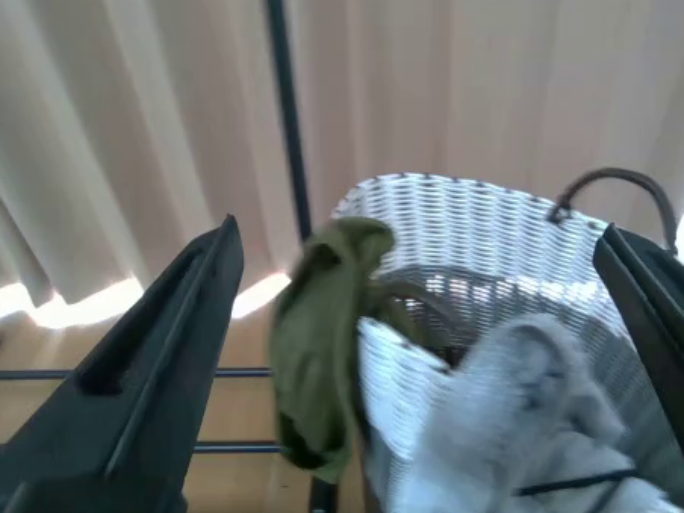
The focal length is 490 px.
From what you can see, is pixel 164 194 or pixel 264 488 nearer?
pixel 264 488

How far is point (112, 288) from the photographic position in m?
1.082

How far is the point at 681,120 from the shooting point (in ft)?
2.687

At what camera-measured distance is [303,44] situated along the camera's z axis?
0.820 meters

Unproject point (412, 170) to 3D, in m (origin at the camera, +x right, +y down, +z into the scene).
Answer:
(0.142, -0.170, 0.971)

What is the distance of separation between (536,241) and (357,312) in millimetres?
295

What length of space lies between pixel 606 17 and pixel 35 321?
118.7cm

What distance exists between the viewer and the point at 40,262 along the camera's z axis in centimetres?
101.3

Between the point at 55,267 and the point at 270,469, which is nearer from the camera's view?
the point at 270,469

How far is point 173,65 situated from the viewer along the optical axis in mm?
835

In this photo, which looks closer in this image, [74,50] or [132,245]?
[74,50]

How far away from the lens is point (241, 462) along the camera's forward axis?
2.565 feet

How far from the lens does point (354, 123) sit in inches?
35.95

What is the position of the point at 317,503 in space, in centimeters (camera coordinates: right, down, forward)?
(-3.3, 34.8, 69.8)

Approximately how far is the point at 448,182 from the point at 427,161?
0.364 meters

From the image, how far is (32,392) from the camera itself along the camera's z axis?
91.1 centimetres

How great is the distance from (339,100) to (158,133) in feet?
1.071

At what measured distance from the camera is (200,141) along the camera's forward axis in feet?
3.016

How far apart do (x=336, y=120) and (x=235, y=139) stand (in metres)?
0.186

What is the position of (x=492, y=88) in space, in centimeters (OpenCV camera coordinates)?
(27.5, -30.4, 87.6)

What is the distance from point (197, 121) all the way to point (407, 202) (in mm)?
449
